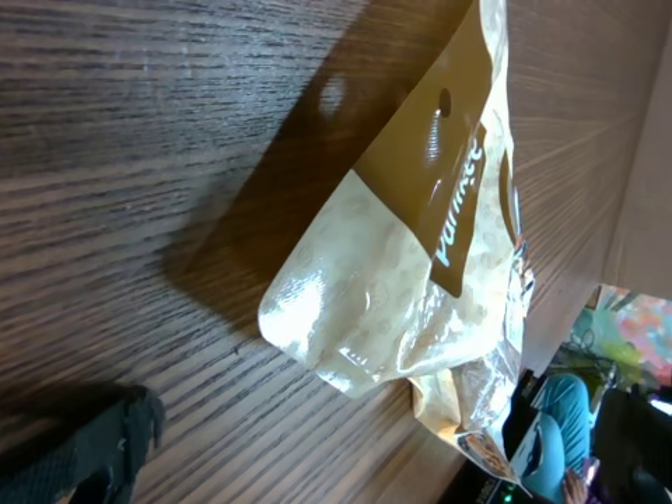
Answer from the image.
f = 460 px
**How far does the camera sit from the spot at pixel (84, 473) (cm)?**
8.0cm.

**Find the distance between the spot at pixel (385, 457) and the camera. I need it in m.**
0.218m.

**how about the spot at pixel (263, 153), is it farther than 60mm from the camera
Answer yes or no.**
Yes.

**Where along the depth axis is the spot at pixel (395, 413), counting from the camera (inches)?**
8.4in.

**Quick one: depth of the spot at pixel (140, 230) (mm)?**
93mm.

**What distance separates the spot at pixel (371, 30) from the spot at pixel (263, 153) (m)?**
0.051m.

